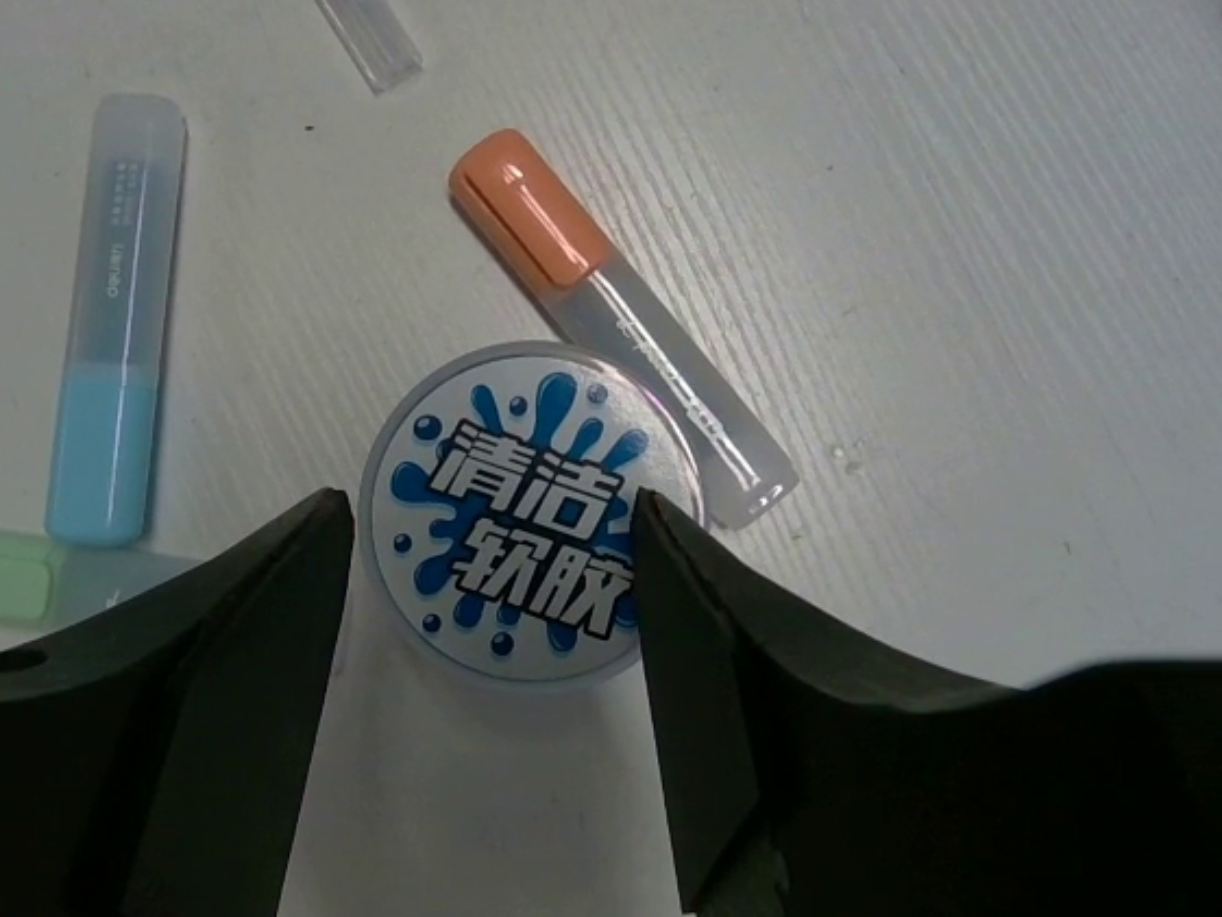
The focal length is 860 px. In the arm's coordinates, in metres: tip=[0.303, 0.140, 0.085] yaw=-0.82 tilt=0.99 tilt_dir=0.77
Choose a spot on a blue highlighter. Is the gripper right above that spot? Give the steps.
Blue highlighter: at (101, 460)
Where the gripper would land: (491, 512)
Error right in the image: about -0.102 m
Error up in the image: about 0.012 m
Image right, in the arm's axes = (cos(yaw), sin(yaw)) = (cos(-0.82), sin(-0.82)) = (0.682, -0.731)
Image up, in the arm's axes = (-sin(yaw), cos(yaw)) = (0.731, 0.682)
Move = error right * image right + error up * image up = -0.102 * (0.682, -0.731) + 0.012 * (0.731, 0.682) = (-0.061, 0.083) m
Goal = tip + move = (0.303, 0.140) + (-0.061, 0.083) = (0.242, 0.223) m
Length of the move = sqrt((-0.061)^2 + 0.083^2) = 0.103 m
Lined up (within 0.02 m)? 0.103 >= 0.02, so no
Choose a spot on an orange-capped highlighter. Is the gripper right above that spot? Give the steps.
Orange-capped highlighter: at (600, 306)
Where the gripper would land: (491, 512)
Error right in the image: about 0.022 m
Error up in the image: about 0.052 m
Image right, in the arm's axes = (cos(yaw), sin(yaw)) = (cos(-0.82), sin(-0.82)) = (0.682, -0.731)
Image up, in the arm's axes = (-sin(yaw), cos(yaw)) = (0.731, 0.682)
Move = error right * image right + error up * image up = 0.022 * (0.682, -0.731) + 0.052 * (0.731, 0.682) = (0.053, 0.019) m
Goal = tip + move = (0.303, 0.140) + (0.053, 0.019) = (0.356, 0.159) m
Length of the move = sqrt(0.053^2 + 0.019^2) = 0.056 m
Lined up (within 0.02 m)? 0.056 >= 0.02, so no
